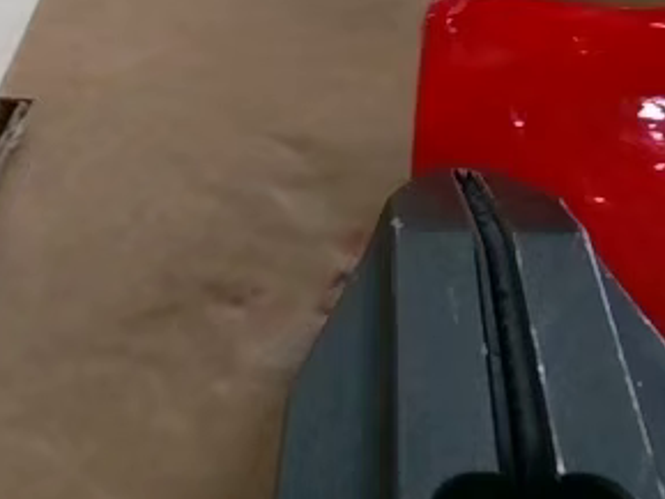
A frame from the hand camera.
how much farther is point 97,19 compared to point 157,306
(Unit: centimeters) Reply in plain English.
Compared with point 157,306, point 97,19 is farther from the lens by 2.3 centimeters.

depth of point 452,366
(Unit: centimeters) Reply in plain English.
Along the camera's viewing axis, point 452,366 is 6.5 centimeters out.

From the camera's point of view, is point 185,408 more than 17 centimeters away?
Nope

